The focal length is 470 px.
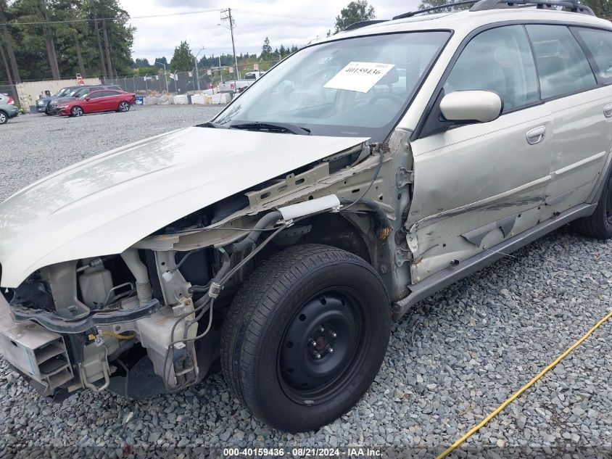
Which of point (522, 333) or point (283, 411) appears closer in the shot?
point (283, 411)

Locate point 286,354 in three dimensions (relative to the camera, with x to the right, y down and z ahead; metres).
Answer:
(-0.09, 0.54, 2.05)

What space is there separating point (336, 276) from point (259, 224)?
0.43m

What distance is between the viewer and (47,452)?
220 centimetres

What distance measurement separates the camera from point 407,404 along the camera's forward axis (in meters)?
2.36

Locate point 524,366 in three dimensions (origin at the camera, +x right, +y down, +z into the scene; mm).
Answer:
(1197, 750, 2591)

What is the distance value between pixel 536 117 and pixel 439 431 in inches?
78.4

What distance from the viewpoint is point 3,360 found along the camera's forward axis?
9.78 ft

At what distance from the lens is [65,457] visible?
2159 mm

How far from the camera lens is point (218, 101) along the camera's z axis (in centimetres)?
2757

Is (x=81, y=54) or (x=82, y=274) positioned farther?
(x=81, y=54)

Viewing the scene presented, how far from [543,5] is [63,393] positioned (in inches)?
165

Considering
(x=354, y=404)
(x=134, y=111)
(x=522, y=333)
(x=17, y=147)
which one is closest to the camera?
(x=354, y=404)

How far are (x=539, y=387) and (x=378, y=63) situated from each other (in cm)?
198

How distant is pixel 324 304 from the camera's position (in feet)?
6.95

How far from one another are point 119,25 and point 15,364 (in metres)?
61.9

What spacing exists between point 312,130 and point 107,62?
195 feet

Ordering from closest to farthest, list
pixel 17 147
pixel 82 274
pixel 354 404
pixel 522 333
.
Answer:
pixel 82 274
pixel 354 404
pixel 522 333
pixel 17 147

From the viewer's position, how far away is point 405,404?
7.77 feet

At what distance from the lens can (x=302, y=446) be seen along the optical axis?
2137mm

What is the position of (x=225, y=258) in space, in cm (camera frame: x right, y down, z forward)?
(-33, 12, 191)

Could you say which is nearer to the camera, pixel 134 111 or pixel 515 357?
pixel 515 357

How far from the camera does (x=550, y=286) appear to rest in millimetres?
3415
